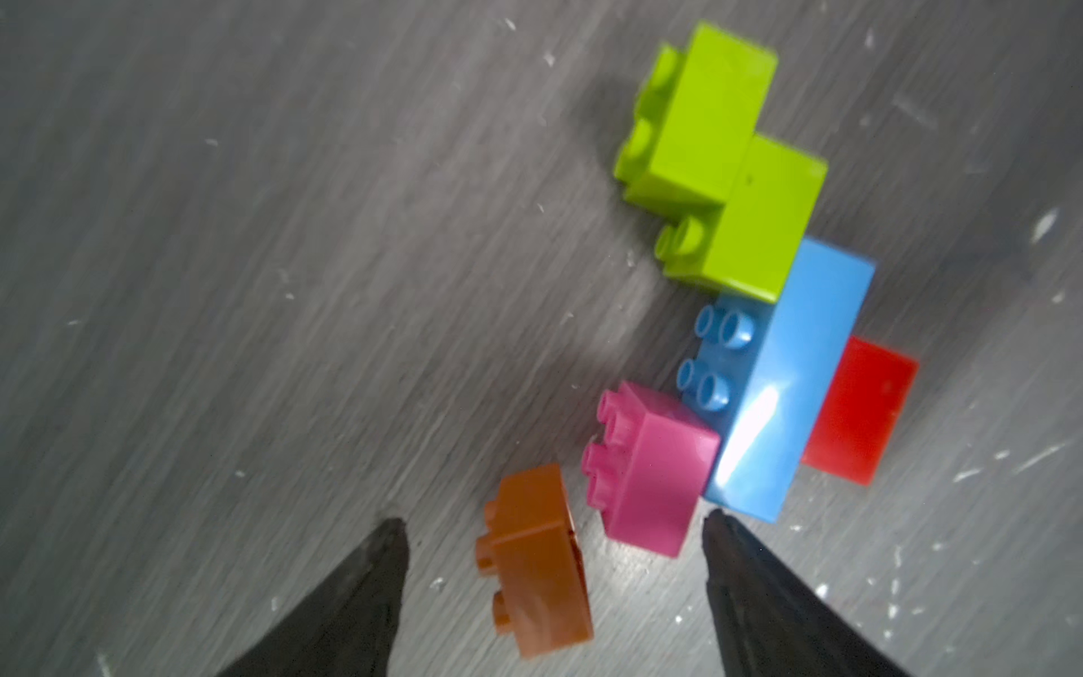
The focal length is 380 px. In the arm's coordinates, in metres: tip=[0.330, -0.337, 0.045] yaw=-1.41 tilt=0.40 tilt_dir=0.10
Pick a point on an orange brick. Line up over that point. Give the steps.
Orange brick: at (536, 562)
Going straight down, the gripper lands at: (548, 542)
Error right in the picture ≈ -0.003 m
Error up in the picture ≈ -0.001 m
Picture right, in the arm's axes = (cos(yaw), sin(yaw)) = (cos(-1.41), sin(-1.41)) = (0.160, -0.987)
Picture up, in the arm's axes = (-sin(yaw), cos(yaw)) = (0.987, 0.160)
Move = error right × picture right + error up × picture up = -0.003 × (0.160, -0.987) + (-0.001) × (0.987, 0.160) = (-0.001, 0.003) m
Goal = tip + move = (0.330, -0.337) + (-0.001, 0.003) = (0.329, -0.334) m
Length of the move = √((-0.001)² + 0.003²) = 0.003 m
Already lined up (within 0.02 m)? 0.003 < 0.02, so yes
